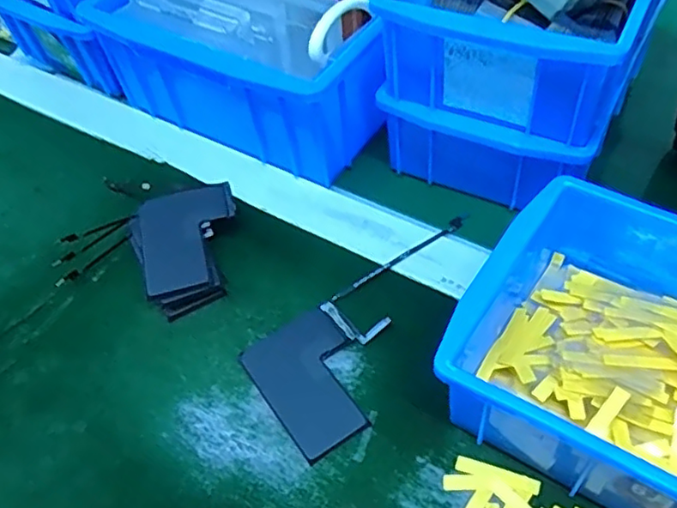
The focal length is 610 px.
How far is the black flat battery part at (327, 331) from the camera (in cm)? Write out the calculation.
Opposite edges: (243, 367), (463, 220)
True size ≈ 14.9 cm
Size in pixels = √((463 − 243)² + (367 − 220)²) = 265 px
Depth = focal length × true size / size in pixels = 610 × 14.9 / 265 = 34.3 cm
